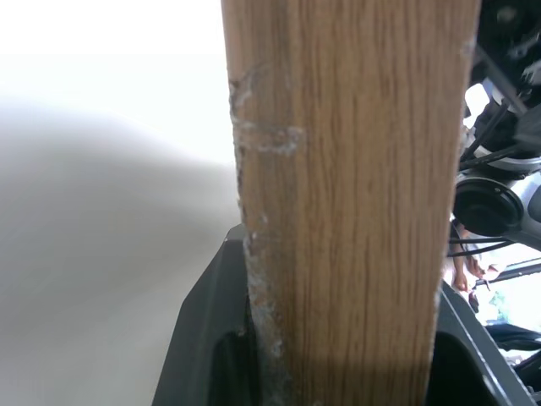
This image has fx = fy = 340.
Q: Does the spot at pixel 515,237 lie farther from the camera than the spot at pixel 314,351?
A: Yes
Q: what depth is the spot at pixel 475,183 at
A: 30.7 cm
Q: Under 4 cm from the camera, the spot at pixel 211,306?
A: No
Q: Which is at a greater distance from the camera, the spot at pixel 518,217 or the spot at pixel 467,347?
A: The spot at pixel 518,217
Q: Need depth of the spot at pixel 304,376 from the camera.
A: 6.0 cm
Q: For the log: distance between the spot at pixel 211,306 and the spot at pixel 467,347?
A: 4.9 cm
